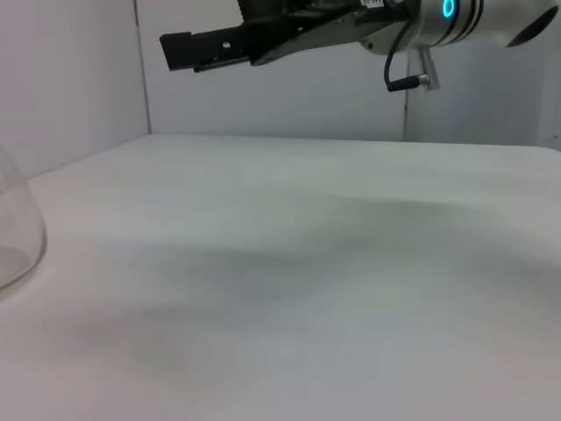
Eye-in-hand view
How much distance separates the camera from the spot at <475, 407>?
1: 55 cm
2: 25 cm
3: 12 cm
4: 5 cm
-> 2
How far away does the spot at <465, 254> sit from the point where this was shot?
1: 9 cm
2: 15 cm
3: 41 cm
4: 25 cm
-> 3
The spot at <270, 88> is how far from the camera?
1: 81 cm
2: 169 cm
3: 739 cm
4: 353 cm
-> 1
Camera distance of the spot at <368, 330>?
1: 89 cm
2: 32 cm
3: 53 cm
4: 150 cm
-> 2
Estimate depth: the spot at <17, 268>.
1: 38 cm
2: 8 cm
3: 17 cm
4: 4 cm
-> 1
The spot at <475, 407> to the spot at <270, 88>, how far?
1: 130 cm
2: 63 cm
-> 2
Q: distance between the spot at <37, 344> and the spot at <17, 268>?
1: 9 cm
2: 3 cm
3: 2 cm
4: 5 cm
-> 1
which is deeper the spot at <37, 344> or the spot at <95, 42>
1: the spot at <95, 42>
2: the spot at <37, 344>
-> 1
